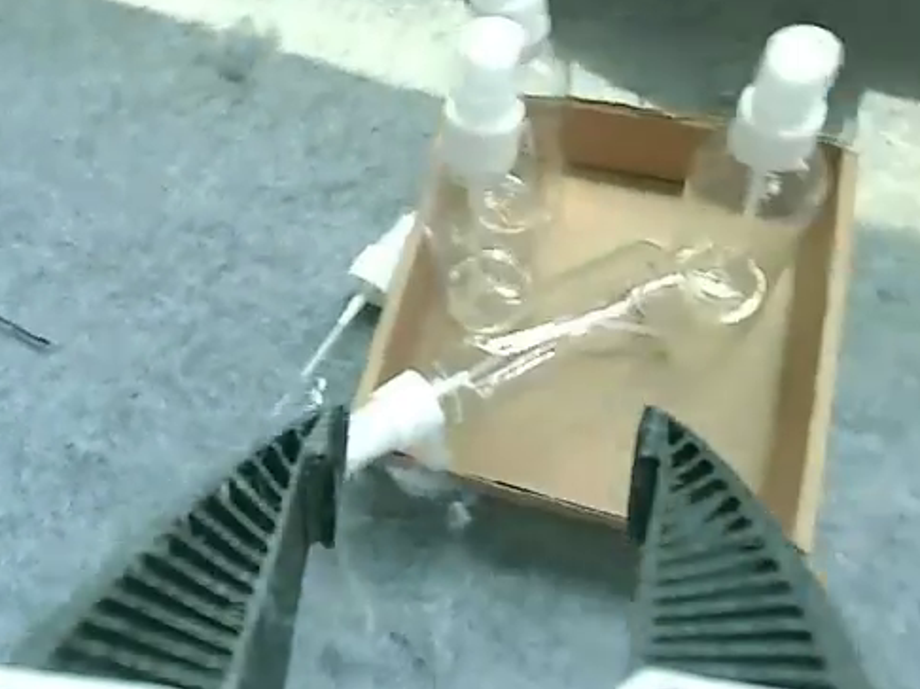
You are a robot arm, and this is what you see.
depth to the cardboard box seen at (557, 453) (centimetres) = 32.0
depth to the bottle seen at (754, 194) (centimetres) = 25.6
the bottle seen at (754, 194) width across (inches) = 1.6
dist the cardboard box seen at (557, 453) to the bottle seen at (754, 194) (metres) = 0.122
